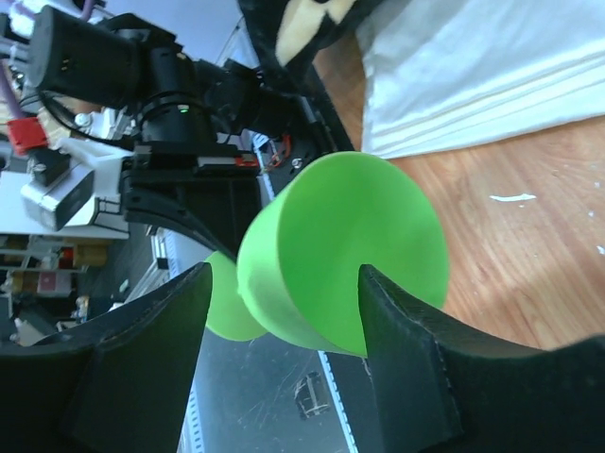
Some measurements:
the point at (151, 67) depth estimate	0.296 m
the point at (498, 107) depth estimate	0.305 m
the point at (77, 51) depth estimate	0.252 m
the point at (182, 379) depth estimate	0.114 m
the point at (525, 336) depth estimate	0.281 m
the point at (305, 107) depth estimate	0.524 m
